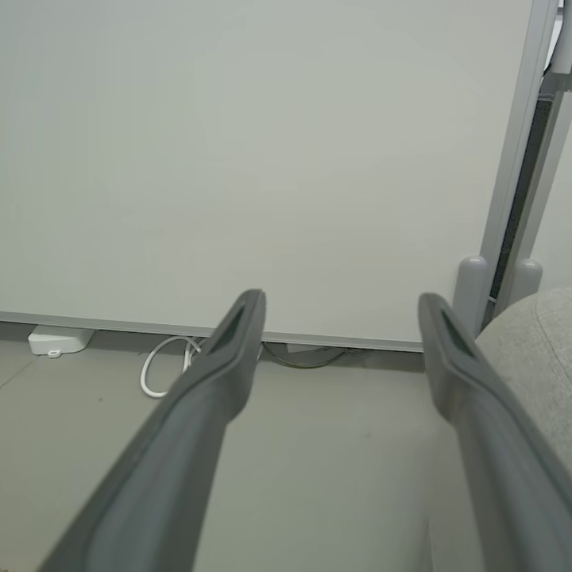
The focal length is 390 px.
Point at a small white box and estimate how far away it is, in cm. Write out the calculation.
Pixel: (52, 340)
Edges: (28, 339), (86, 344)
Size in pixels = sqrt((86 - 28)**2 + (344 - 339)**2) = 58 px
Real size ~ 9.8 cm
Depth = focal length * real size / size in pixels = 390 * 9.8 / 58 = 65.9 cm
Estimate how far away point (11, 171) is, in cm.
54.9
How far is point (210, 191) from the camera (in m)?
0.546
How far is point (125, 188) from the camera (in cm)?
55.2
